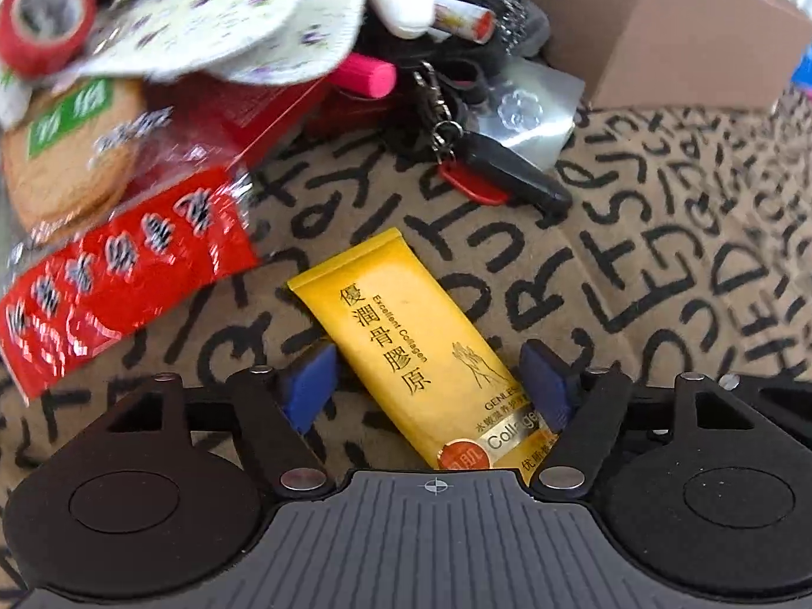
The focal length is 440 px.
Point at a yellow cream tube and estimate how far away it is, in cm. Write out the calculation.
Pixel: (398, 335)
Edges: (378, 405), (476, 328)
Size in pixels = √((476 − 378)² + (405 − 328)²) = 125 px
True size ≈ 4.2 cm
Distance = focal length × true size ÷ size in pixels = 440 × 4.2 ÷ 125 = 14.8 cm
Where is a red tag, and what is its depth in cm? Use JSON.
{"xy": [475, 186], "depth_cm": 21.7}
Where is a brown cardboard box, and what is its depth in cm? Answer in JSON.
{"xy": [651, 23], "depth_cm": 22.2}
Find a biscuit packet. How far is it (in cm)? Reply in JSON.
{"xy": [74, 153], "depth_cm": 11.6}
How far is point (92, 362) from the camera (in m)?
0.139
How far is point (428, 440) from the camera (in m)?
0.125
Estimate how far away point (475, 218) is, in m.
0.209
